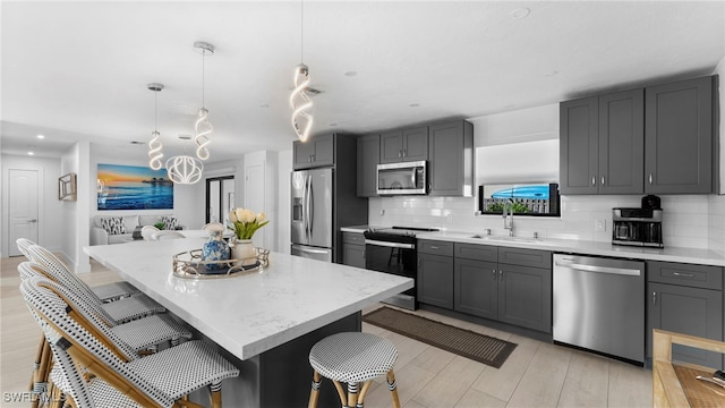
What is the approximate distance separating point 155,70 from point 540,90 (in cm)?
349

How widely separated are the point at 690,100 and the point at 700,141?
338 millimetres

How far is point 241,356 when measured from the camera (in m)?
1.00

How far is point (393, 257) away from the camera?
4.11m

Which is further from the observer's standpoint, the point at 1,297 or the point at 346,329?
the point at 1,297

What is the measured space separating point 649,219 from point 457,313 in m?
1.98

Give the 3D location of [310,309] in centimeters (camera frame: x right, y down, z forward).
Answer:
(-21, 43, 132)

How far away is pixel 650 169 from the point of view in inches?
109

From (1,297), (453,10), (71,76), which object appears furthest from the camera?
(1,297)

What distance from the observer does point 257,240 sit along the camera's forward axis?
6992 millimetres

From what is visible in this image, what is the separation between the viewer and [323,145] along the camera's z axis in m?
4.99

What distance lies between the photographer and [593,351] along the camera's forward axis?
110 inches

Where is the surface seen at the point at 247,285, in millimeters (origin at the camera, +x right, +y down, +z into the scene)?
(-611, 430, 1720)

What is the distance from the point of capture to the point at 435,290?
12.4 ft

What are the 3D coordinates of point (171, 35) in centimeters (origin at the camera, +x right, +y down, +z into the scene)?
(-127, -112, 216)

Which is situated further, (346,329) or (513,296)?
(513,296)

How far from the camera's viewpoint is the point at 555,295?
2.96m

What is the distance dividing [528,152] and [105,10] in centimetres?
389

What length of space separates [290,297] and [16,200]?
969 cm

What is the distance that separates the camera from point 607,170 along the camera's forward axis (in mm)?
2982

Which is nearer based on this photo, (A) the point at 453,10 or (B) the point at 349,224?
(A) the point at 453,10

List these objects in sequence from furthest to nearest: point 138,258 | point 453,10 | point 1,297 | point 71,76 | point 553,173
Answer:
point 1,297 > point 553,173 > point 71,76 > point 138,258 > point 453,10

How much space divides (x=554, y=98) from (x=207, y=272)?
11.6 feet
